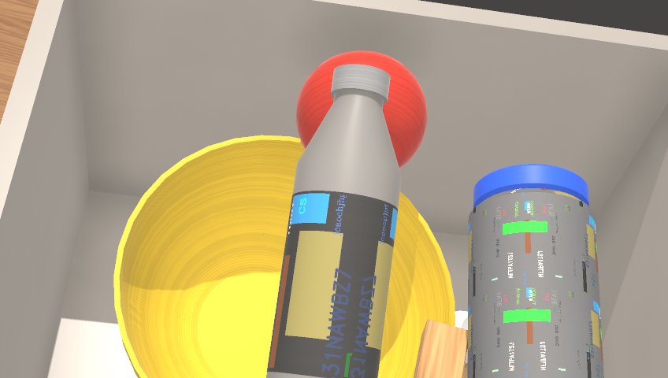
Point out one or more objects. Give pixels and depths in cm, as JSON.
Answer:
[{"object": "bottle", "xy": [339, 239], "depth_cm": 48.2}]

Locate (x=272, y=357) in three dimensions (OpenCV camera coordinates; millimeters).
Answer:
(-29, 81, 485)

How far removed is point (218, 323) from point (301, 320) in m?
0.149

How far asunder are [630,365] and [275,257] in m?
0.241

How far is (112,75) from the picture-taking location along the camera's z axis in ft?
2.113

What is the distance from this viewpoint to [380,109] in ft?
1.699

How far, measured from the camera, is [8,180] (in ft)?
1.573

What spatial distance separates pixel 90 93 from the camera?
2.159ft

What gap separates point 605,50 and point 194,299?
29.3 cm

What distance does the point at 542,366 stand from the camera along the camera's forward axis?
0.504 metres

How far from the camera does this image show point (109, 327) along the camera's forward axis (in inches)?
26.81

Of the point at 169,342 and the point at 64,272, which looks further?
the point at 64,272

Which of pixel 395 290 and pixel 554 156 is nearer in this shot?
pixel 395 290

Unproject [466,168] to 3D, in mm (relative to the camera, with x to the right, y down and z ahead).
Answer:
(93, -15, 706)

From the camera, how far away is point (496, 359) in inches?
20.28

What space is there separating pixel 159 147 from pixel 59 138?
11.4cm

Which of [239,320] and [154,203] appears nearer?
[154,203]

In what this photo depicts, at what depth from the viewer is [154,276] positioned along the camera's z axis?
1.937 ft
